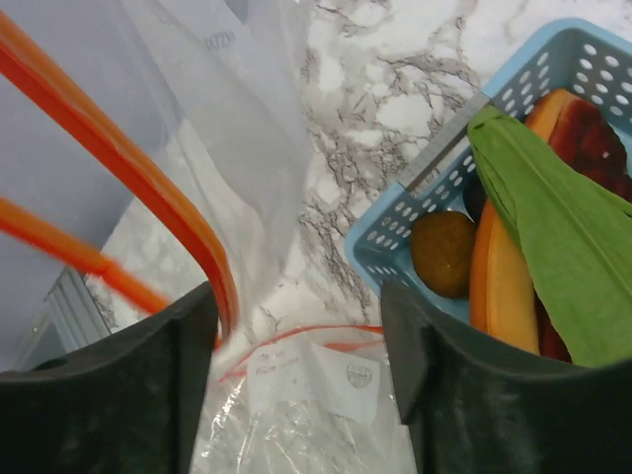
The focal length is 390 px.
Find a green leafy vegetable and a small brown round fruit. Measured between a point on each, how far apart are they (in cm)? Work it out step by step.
Green leafy vegetable: pixel (553, 227), depth ≈ 19.1 cm
Small brown round fruit: pixel (443, 252), depth ≈ 28.6 cm
Difference across the image ≈ 2.9 cm
Depth difference = 28.6 − 19.1 = 9.5 cm
Total distance = √(difference across the image² + depth difference²) = √(2.9² + 9.5²) = 9.9 cm
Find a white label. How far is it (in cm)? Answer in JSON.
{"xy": [346, 379], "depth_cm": 30.7}
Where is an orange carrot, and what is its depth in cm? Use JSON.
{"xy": [499, 286], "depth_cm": 22.5}
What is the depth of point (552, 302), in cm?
18.2
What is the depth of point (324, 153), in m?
0.406
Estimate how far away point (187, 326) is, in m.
0.108
